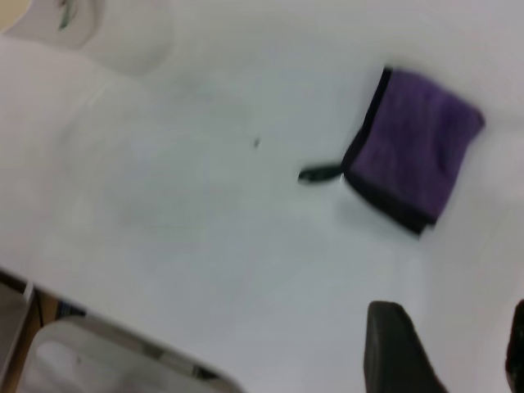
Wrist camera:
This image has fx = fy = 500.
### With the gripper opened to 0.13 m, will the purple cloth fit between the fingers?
Yes

